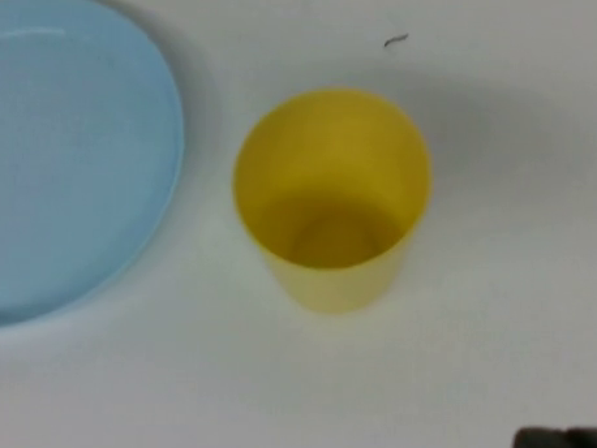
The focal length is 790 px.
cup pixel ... (331, 194)
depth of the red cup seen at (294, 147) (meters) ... No red cup in view
